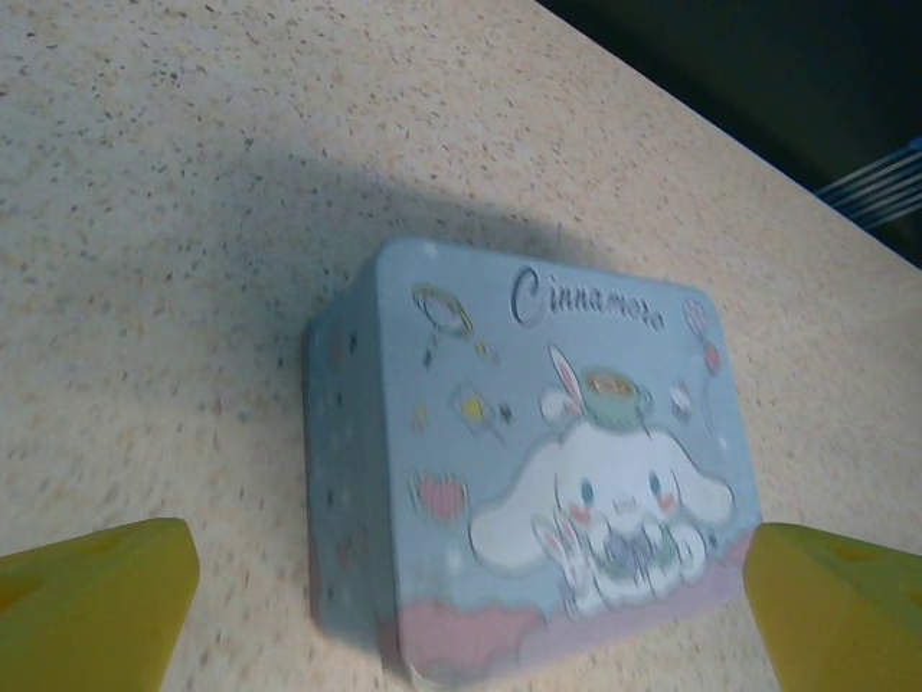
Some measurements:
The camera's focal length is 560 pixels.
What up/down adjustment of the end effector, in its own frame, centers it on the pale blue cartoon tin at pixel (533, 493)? 0.047 m down
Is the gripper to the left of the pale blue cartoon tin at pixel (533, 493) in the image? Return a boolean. True
